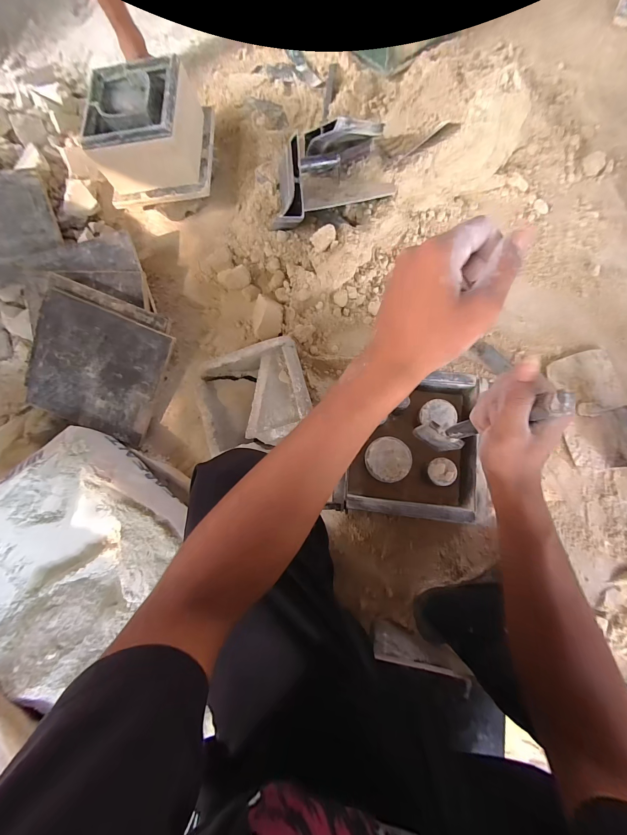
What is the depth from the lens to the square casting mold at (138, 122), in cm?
68.9
